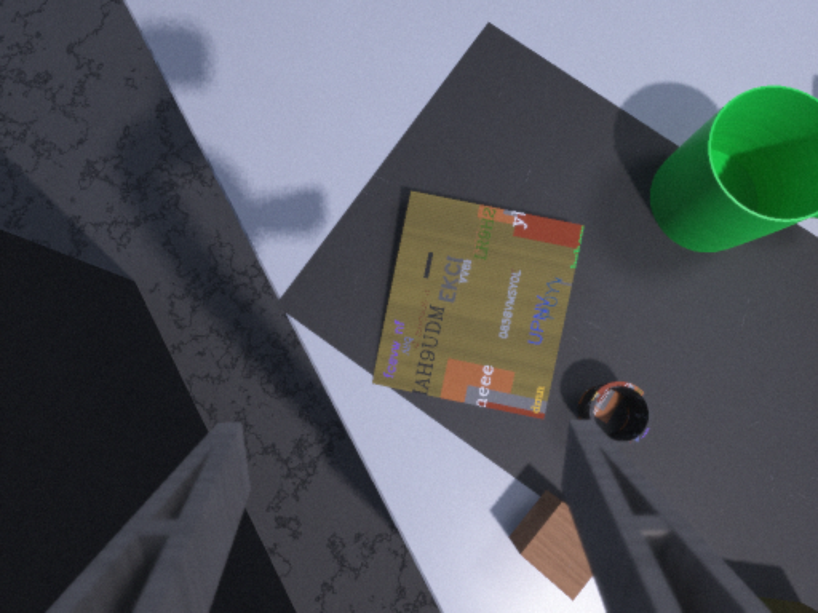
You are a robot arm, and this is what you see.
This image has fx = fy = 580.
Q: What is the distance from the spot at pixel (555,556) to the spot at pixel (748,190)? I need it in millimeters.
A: 280
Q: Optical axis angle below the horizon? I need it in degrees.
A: 82
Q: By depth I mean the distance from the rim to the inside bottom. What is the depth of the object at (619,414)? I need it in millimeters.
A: 29
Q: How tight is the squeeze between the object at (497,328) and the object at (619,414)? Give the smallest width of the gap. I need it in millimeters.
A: 21
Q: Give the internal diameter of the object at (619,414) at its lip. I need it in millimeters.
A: 34
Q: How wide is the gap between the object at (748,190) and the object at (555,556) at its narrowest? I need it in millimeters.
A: 189
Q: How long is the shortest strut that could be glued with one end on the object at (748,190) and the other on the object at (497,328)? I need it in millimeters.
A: 55
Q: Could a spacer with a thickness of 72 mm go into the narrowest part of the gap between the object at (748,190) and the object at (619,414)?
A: Yes.
